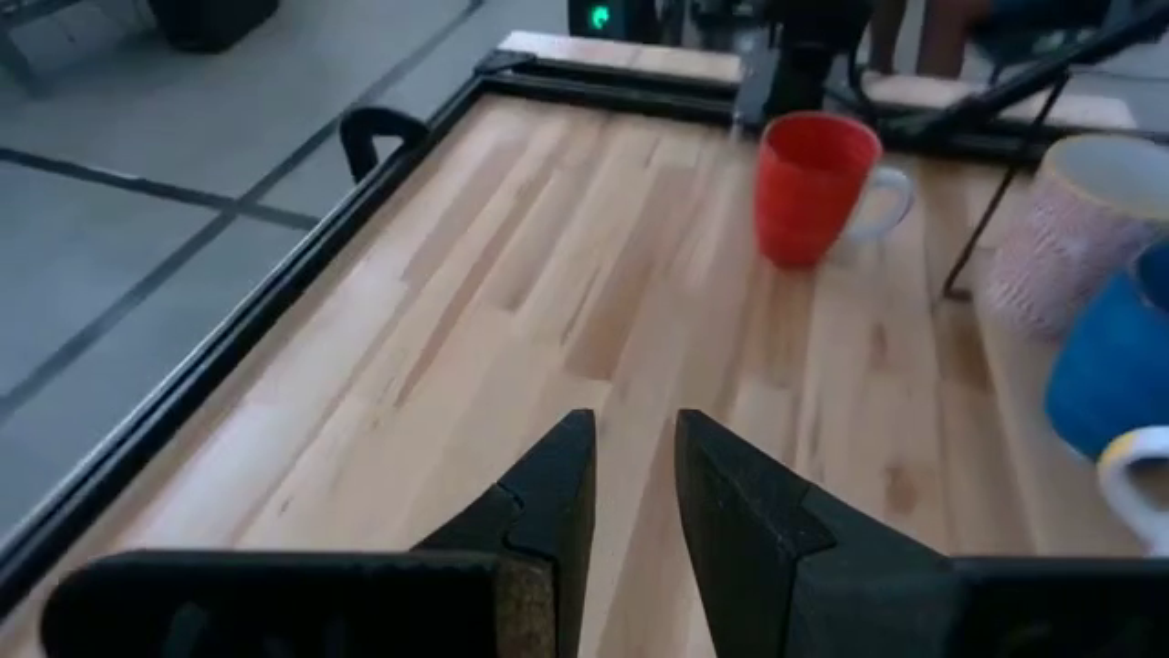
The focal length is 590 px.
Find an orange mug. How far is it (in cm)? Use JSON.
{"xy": [822, 152], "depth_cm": 47.4}
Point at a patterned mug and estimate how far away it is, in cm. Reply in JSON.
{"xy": [1093, 220], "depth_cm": 32.0}
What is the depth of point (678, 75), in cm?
71.6
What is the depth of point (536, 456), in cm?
8.3
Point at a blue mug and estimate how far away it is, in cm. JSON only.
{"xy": [1109, 375], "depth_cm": 28.6}
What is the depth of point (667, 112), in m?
0.674
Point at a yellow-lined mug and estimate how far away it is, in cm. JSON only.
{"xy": [1135, 459], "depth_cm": 24.8}
